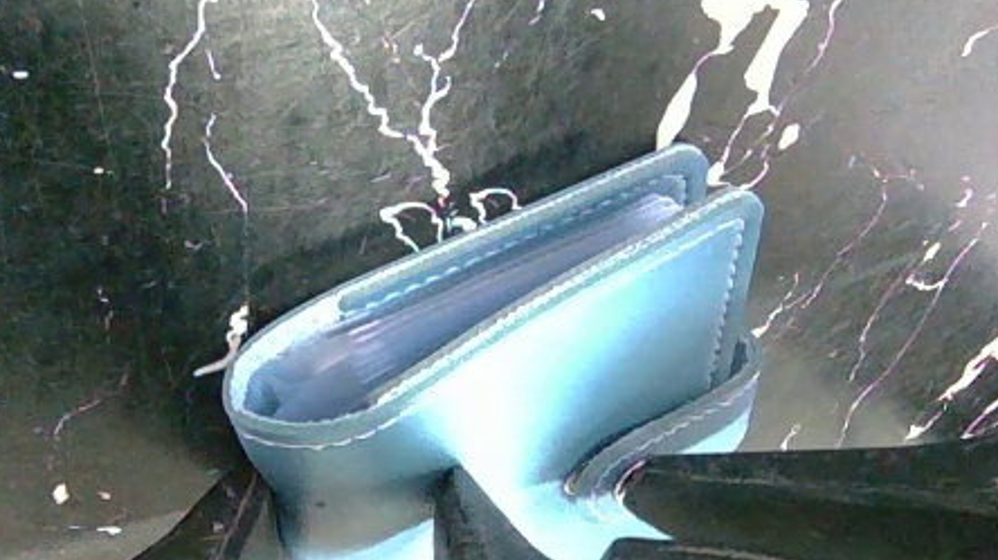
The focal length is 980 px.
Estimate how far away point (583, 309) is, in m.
0.12
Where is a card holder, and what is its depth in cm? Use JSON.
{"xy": [533, 356], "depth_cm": 12.6}
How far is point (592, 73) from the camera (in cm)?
12.1
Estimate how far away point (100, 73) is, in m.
0.09
